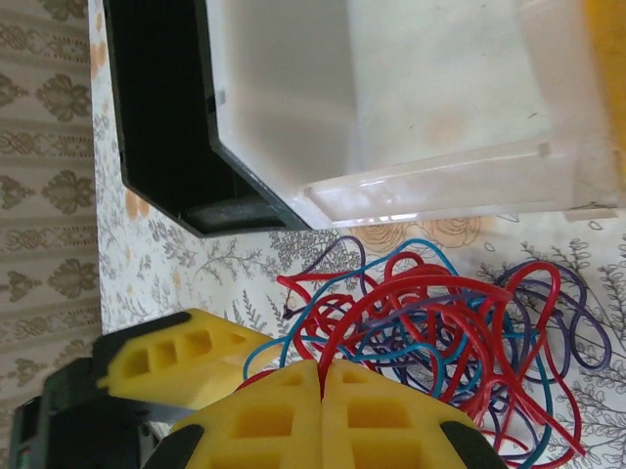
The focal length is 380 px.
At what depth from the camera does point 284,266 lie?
10.11 inches

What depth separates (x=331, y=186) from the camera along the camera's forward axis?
0.158 metres

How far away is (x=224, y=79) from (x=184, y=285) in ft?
0.865

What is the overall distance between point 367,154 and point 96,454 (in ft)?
0.579

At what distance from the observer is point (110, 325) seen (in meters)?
0.561

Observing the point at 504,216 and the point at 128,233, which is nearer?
the point at 504,216

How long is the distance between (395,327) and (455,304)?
0.038m

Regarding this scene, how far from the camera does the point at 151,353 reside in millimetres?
148

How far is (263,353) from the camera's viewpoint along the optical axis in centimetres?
15.3

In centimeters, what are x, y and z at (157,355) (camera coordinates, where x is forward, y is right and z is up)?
(14.9, -6.2, -4.7)

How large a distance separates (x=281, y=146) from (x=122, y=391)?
11.3cm

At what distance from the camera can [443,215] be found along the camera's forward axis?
0.470 feet

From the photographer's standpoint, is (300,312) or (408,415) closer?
(408,415)

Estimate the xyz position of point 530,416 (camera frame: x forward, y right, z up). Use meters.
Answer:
(0.149, 0.085, -0.072)

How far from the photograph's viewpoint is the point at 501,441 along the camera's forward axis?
0.161m

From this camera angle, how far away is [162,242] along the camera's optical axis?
0.396m

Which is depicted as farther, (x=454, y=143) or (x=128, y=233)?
(x=128, y=233)
